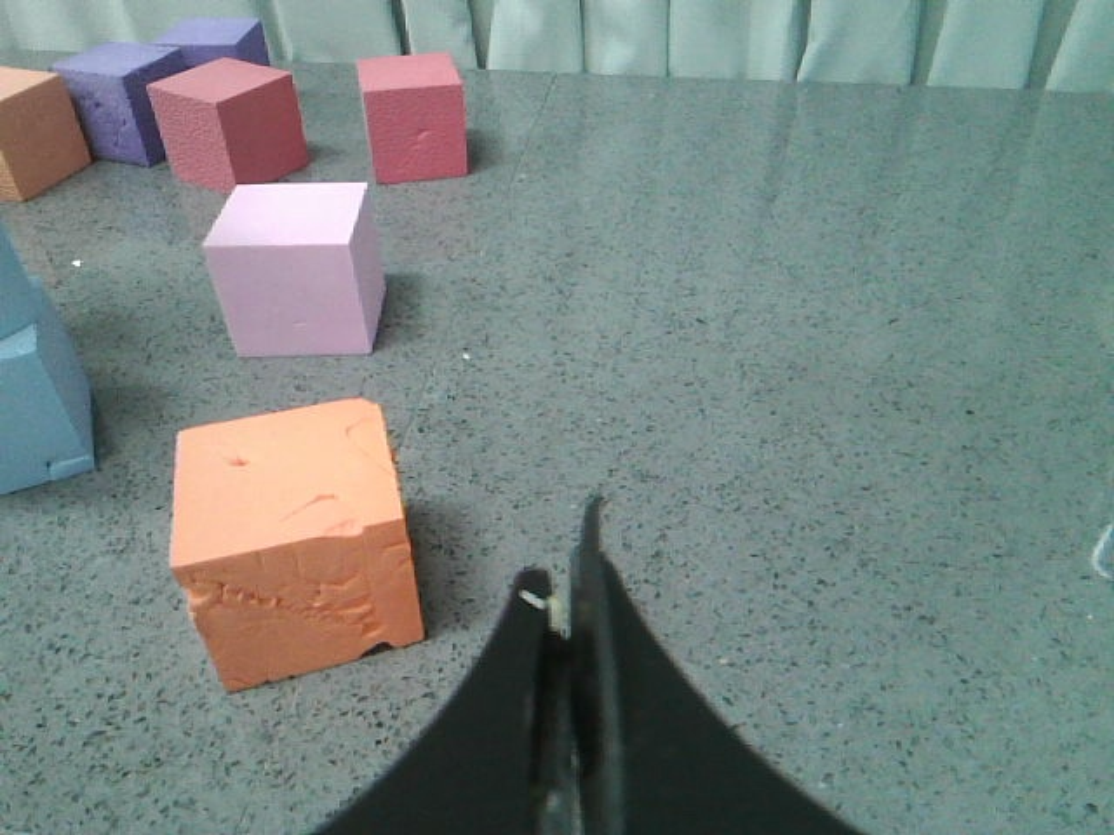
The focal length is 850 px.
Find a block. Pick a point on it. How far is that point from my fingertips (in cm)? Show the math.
Where the fingertips would meet: pixel (573, 632), depth ≈ 11.7 cm
Block: pixel (291, 564), depth ≈ 24.2 cm
Ahead = object depth - fingertip depth = 24.2 - 11.7 = 12.5 cm
Right of the fingertips ≈ -7.6 cm
Down from the fingertips ≈ 1.5 cm
Total distance = sqrt(ahead^2 + right^2 + down^2) = sqrt(12.5^2 + (-7.6)^2 + 1.5^2) = 14.7 cm
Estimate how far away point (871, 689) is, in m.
0.27
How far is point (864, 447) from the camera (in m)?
0.35
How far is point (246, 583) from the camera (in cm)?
24.2
